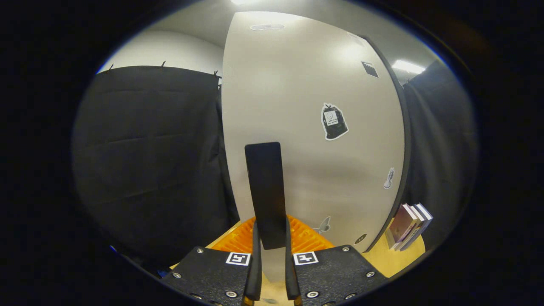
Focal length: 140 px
For this image, determine the depth of the point at (258,72).
A: 13.1cm
B: 18.4cm
Answer:
A
Depth estimate for the point at (250,83), please.
A: 13.2cm
B: 7.2cm
Answer:
A
How far would I have to move to get from the point at (250,83) to the point at (276,106) in a straight line?
A: 1.4cm
B: 2.5cm
C: 0.8cm
D: 4.3cm
Answer:
D
how far away is the point at (276,106) from the camera in this shot
A: 25.5cm
B: 4.1cm
C: 7.6cm
D: 13.9cm
Answer:
D
Distance from the point at (290,91) to the point at (232,259)?
A: 8.8cm
B: 18.5cm
C: 38.9cm
D: 4.2cm
Answer:
B
